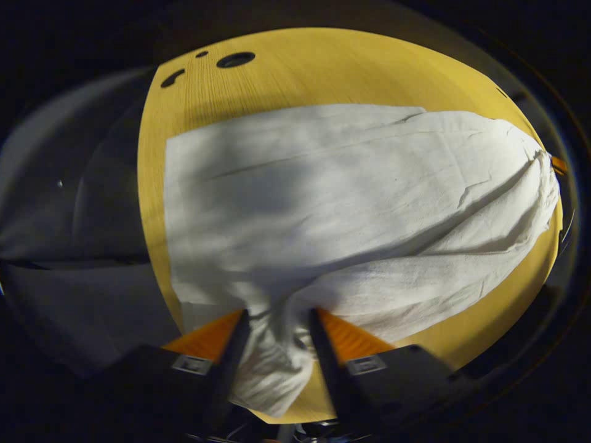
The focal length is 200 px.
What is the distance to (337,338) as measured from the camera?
9.2cm

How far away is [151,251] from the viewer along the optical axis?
134 millimetres

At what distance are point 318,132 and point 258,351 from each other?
0.672ft

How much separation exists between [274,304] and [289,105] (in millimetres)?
184

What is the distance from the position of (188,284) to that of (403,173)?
0.198m

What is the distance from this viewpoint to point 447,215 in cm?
13.5

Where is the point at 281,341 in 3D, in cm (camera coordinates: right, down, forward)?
(-0.9, 10.3, 12.3)

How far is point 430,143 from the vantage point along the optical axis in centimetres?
14.2

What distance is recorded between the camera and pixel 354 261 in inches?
5.12

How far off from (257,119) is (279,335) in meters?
0.198

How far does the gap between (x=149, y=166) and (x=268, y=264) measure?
15.4 centimetres

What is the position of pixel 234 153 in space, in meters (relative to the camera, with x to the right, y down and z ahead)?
(-0.047, -0.061, 0.142)

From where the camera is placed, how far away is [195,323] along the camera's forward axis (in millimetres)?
127

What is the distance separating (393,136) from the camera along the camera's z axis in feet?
0.456

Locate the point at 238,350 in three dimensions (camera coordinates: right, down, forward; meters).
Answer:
(-0.033, 0.088, 0.091)

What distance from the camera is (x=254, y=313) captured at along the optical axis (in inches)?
5.02

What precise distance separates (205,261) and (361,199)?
0.126m

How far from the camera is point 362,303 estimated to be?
12.4 centimetres
